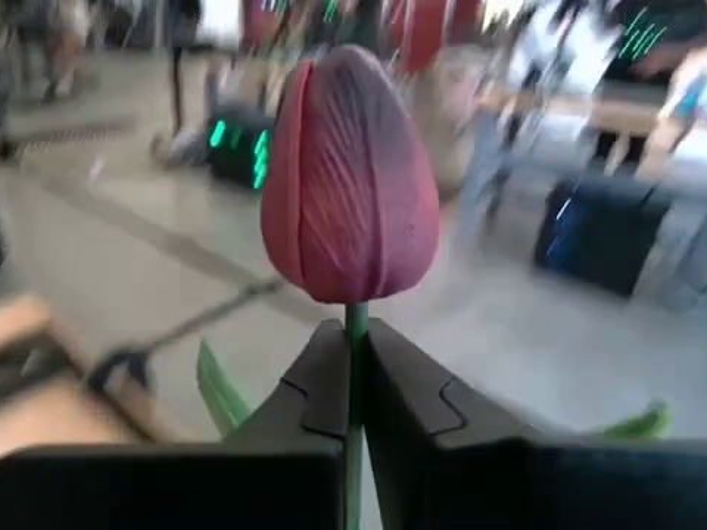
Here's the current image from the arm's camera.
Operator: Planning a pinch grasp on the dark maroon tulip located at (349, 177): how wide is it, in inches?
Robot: 1.3 in.
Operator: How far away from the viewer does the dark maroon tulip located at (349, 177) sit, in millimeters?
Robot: 86 mm.
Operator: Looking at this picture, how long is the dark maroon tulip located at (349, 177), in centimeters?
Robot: 4.8 cm.
